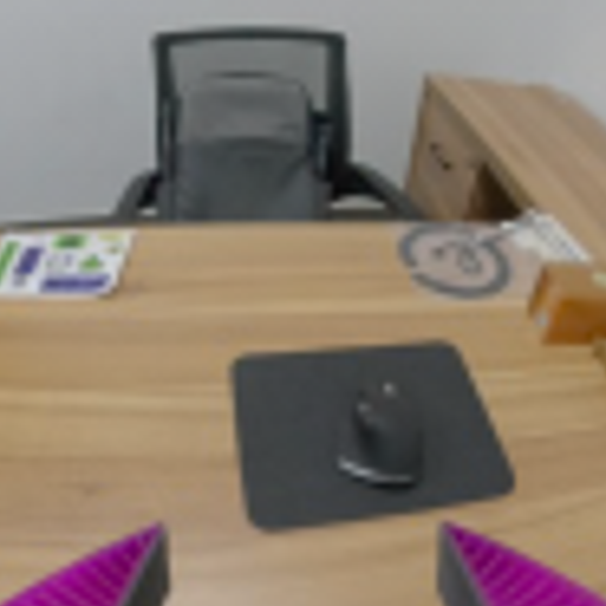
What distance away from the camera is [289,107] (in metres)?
1.106

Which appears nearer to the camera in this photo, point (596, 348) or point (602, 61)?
point (596, 348)

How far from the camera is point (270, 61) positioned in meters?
1.171

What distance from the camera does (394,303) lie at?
698 millimetres

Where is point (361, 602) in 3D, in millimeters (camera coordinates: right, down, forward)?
(47, 239, 411)

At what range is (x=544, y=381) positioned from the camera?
24.11 inches

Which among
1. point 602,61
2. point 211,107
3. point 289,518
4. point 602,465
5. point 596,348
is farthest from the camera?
point 602,61

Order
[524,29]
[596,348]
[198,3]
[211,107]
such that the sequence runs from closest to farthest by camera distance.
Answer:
[596,348]
[211,107]
[198,3]
[524,29]

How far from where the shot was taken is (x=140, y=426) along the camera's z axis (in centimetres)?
52.7

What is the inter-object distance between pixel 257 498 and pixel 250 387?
0.426 ft

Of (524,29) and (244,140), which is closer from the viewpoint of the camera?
(244,140)

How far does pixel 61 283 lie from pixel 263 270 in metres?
0.260

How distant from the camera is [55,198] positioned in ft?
6.187

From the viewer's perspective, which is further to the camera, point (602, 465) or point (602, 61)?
point (602, 61)

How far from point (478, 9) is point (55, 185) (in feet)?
5.090

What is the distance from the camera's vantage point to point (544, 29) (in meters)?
1.628

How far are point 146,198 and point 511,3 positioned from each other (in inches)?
52.90

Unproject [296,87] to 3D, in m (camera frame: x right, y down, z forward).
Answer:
(-0.013, -0.434, 1.095)

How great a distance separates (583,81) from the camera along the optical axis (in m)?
1.450

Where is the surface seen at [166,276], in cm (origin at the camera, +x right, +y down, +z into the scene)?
(-17.2, -3.4, 70.4)

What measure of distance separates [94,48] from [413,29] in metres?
1.004

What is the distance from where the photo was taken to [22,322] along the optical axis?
0.621 m

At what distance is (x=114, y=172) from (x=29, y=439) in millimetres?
1529
